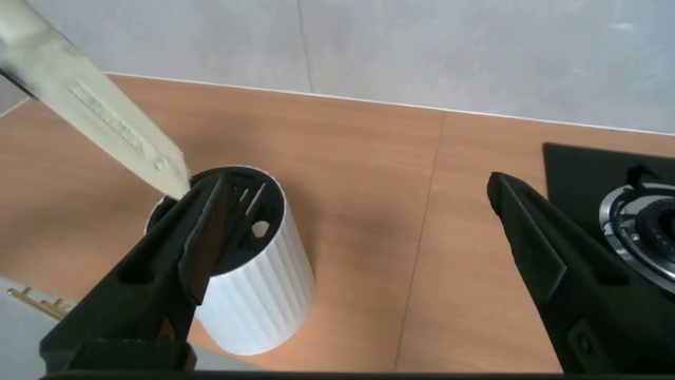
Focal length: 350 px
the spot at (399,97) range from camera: 762 mm
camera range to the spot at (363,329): 470 mm
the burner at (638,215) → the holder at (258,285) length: 579 mm
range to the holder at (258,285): 353 mm
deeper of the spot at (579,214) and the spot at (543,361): the spot at (579,214)
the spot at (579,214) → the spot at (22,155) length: 1223 mm
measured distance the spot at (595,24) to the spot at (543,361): 524 mm
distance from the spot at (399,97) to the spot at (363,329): 503 mm
